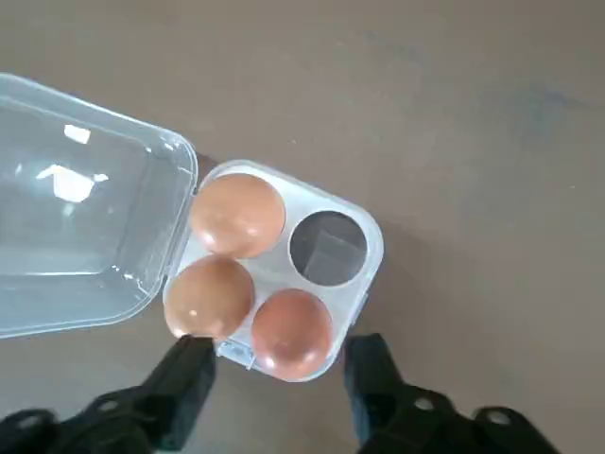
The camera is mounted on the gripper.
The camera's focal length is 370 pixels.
The point at [326, 267] or the point at [45, 163]: which one is nearer the camera?

The point at [45, 163].

The point at [409, 130] or the point at [66, 243]: which one is nearer the camera?

The point at [66, 243].

Work out how far the point at [558, 331] is from the camera's viewpoint. Use centimeters.

~21.9 centimeters.

Can you tell how far the point at [517, 247] is from the camera, in centimeters?

~21.5 centimeters.

The point at [587, 231] is how far from the point at [66, 243], in centimeters?

~28.3 centimeters.

From where this photo was taken, how far away is the point at [587, 231], in centimeters?

~21.1 centimeters.

how far the point at [409, 130] from the point at [45, 163]
Use centimeters.

~18.3 centimeters.

